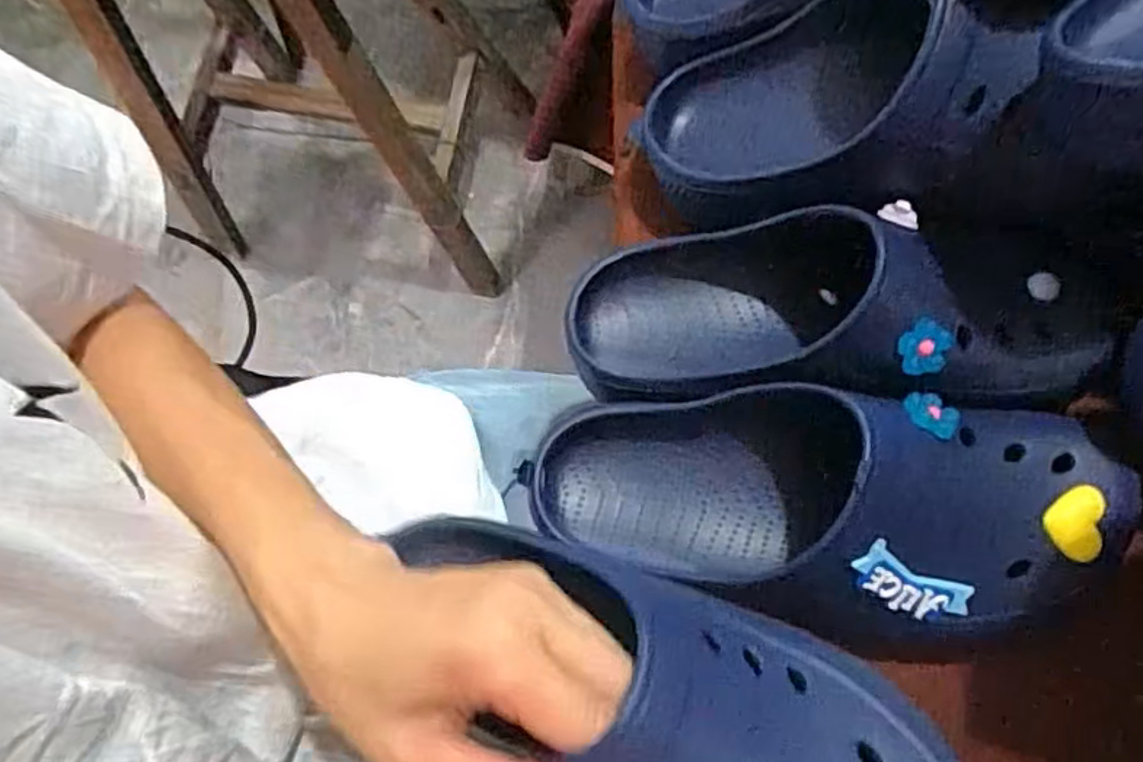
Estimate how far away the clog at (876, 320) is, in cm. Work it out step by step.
Edge pixels: (565, 310), (1121, 320)
True span: about 26.0 cm
Span in the image = sqrt((1121 - 565)^2 + (320 - 310)^2) = 556 px
Focal length: about 820 px
Distance = focal length * true span / span in the image = 820 * 26.0 / 556 = 38.3 cm
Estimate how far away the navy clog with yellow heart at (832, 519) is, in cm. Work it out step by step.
Edge pixels: (528, 484), (1132, 542)
True span: about 26.5 cm
Span in the image = sqrt((1132 - 528)^2 + (542 - 484)^2) = 607 px
Distance = focal length * true span / span in the image = 820 * 26.5 / 607 = 35.8 cm
